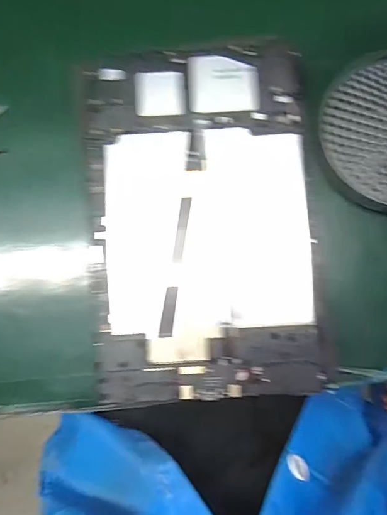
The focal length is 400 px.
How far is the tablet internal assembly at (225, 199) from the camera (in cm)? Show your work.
Edges: (211, 43), (211, 399)
True size ≈ 24.4 cm
Size in the image = 399 - 43 = 356 px
Depth = focal length · true size / size in the image = 400 · 24.4 / 356 = 27.4 cm
